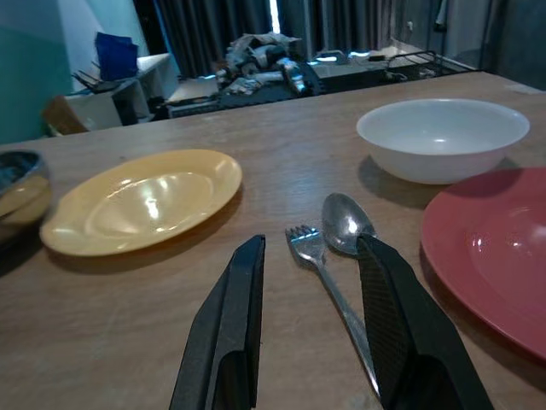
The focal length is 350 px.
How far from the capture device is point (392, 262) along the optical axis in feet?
0.29

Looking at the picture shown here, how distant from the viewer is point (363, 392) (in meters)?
0.17

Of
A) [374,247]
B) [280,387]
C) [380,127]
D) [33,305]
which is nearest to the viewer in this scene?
[374,247]

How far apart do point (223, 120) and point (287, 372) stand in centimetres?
48.3

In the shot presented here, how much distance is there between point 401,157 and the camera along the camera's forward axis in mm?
281

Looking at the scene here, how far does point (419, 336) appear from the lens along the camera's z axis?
69 mm

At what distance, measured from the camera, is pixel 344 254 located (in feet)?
0.81

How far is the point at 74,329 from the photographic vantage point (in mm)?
231

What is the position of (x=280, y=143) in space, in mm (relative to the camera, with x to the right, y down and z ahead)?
(8, -78, 460)

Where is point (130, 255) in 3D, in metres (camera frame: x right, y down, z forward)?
(-0.119, 0.044, 0.291)

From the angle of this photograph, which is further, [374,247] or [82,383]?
[82,383]

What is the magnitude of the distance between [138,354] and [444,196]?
0.24 meters

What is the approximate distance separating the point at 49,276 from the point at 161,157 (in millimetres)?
182

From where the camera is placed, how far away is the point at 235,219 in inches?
12.41

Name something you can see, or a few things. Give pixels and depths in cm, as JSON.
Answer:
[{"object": "silver fork", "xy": [328, 282], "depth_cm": 22.2}]

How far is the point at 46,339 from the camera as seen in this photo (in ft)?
0.75

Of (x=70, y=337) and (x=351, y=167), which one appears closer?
(x=70, y=337)

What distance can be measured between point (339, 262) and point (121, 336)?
0.487 feet
